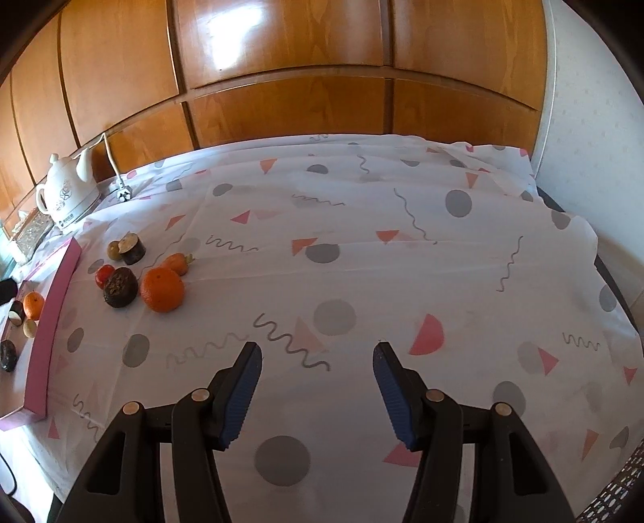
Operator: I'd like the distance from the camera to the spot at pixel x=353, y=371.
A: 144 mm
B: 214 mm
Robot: A: 144 mm
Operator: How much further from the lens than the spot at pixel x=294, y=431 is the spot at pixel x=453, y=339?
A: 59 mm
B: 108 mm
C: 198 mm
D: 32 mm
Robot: D: 32 mm
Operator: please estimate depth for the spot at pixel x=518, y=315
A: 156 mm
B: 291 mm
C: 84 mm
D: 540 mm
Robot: A: 156 mm
